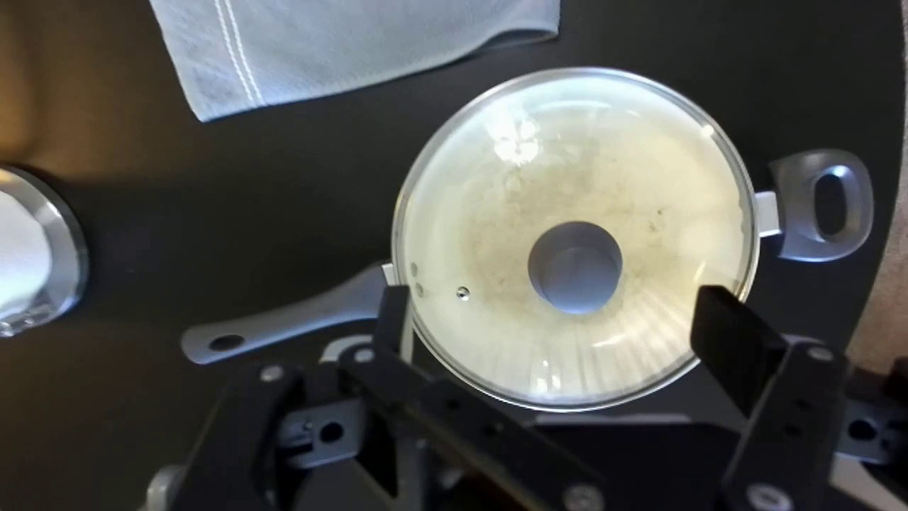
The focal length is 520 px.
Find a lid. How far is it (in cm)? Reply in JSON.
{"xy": [562, 288], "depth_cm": 36.1}
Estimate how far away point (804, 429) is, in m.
0.086
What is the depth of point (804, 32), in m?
0.410
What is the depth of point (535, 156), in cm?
44.5
